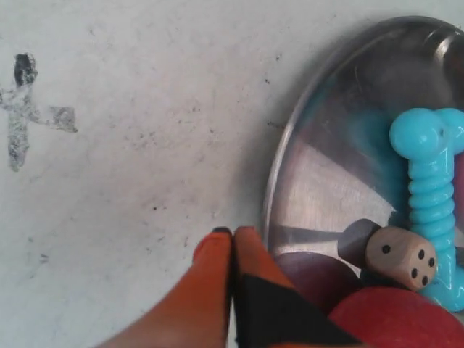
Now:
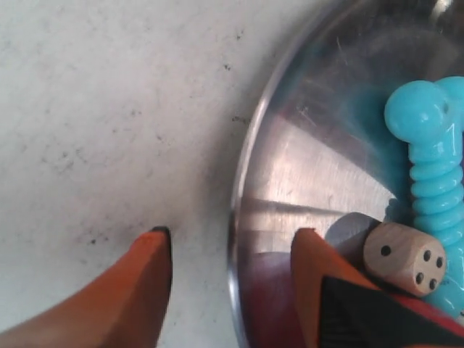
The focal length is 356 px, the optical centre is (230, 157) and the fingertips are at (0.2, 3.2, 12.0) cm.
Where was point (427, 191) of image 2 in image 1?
[422, 202]
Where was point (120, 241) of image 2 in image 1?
[175, 211]
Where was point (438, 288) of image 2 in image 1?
[429, 285]
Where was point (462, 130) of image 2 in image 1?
[454, 153]
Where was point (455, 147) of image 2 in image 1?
[447, 166]
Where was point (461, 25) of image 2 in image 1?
[457, 66]
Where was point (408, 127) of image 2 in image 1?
[409, 146]
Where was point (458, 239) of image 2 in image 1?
[447, 246]
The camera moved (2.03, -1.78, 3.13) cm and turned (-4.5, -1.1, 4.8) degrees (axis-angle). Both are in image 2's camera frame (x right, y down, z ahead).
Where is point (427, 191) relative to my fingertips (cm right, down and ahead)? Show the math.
Match in image 1: (422, 202)
Lens distortion: small
Without the rotation = (422, 202) rotated by (4.5, 1.1, -4.8) degrees = (432, 158)
Disparity in y = 158 − 191 = -33 px
Pixels from centre = 158 − 157 = 1 px
Depth = (focal length × move down − pixels from centre × move ahead) ÷ disparity = (356 × (-1.78) − 1 × 3.13) ÷ (-33) = (-633.68 − 3.13) ÷ (-33) = -636.81 ÷ (-33) = 19.3 cm
Right of the camera ≈ 10.5 cm
Down from the camera ≈ 1.8 cm
From the fingertips = (right, down, depth) − fingertips = (10.5, 1.8, 19.3) − (0.2, 3.2, 12.0) = (10.3, -1.4, 7.3) cm
Is that point where the fingertips would close? no
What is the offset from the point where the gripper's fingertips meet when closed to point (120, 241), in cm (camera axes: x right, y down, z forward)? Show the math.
Match in image 1: (175, 211)
Lens distortion: small
Without the rotation = (175, 211) rotated by (4.5, 1.1, -4.8) degrees = (186, 187)
Disparity in x = 186 − 120 = 66 px
Pixels from centre = 186 − 230 = -44 px
Depth = (focal length × move right − pixels from centre × move ahead) ÷ disparity = (356 × 2.03 − (-44) × 3.13) ÷ 66 = (722.68 − (-137.72)) ÷ 66 = 860.4 ÷ 66 = 13.0 cm
Right of the camera = (x − centre x) × depth ÷ focal length = (120 − 230) × 13.0 ÷ 356 = -4.0 cm
Down from the camera = (y − centre y) × depth ÷ focal length = (241 − 157) × 13.0 ÷ 356 = 3.1 cm
From the fingertips = (right, down, depth) − fingertips = (-4.0, 3.1, 13.0) − (0.2, 3.2, 12.0) = (-4.2, -0.1, 1.0) cm
Is that point where the fingertips would close? maybe
